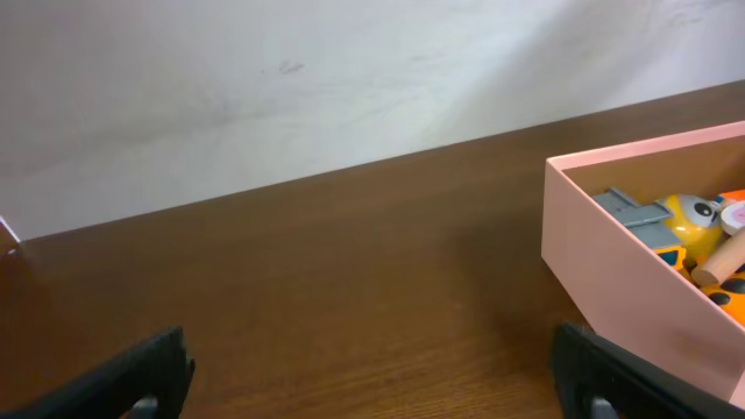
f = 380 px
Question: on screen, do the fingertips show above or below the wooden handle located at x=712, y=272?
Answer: Below.

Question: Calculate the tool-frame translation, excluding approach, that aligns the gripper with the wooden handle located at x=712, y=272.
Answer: Right: 217 mm / down: 68 mm.

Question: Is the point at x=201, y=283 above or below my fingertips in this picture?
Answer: Above.

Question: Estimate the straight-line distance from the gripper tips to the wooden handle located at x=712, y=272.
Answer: Approximately 260 mm.

